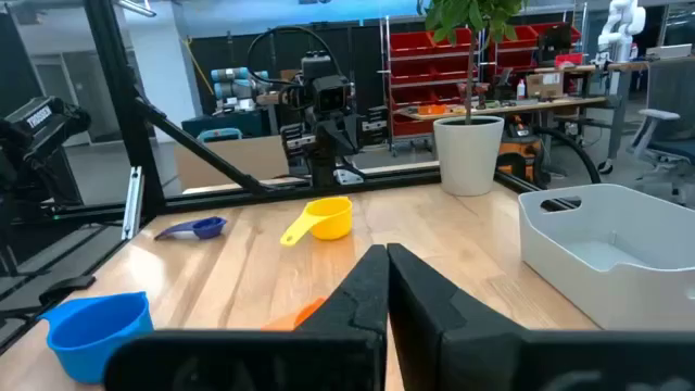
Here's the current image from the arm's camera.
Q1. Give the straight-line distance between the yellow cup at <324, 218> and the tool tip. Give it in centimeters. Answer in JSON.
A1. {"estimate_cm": 41.6}

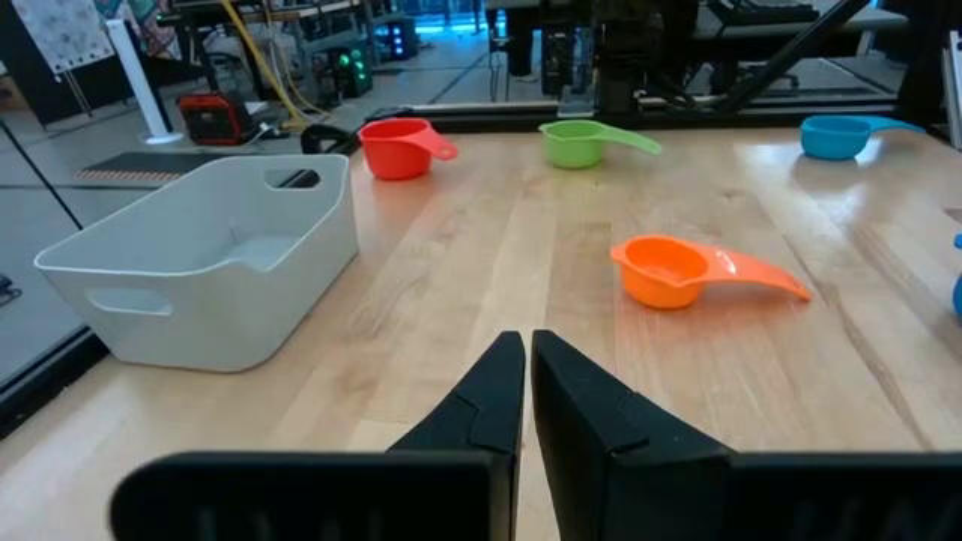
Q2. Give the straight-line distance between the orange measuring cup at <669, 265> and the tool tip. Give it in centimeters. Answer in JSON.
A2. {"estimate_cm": 27.0}

